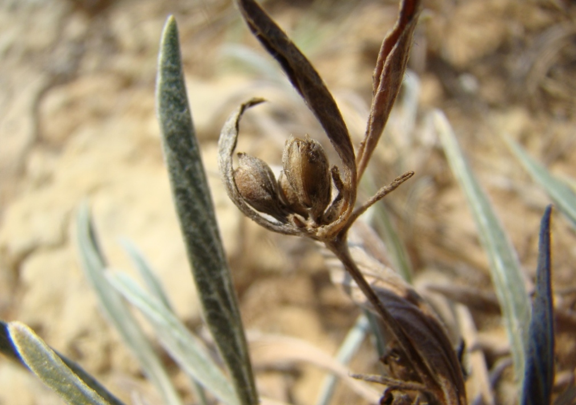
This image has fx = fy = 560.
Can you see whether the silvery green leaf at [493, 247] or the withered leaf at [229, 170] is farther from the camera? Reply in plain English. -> It would be the silvery green leaf.
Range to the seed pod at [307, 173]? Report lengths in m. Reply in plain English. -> It's roughly 0.047 meters from the lens.
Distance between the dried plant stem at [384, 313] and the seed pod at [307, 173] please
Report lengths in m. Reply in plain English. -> It comes to 0.017 meters.
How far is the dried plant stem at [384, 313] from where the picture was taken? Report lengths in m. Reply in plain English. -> About 0.054 meters.
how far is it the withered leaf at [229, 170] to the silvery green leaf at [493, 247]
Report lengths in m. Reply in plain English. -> Close to 0.045 meters.
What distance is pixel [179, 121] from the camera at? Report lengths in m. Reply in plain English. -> Somewhere near 0.062 meters.
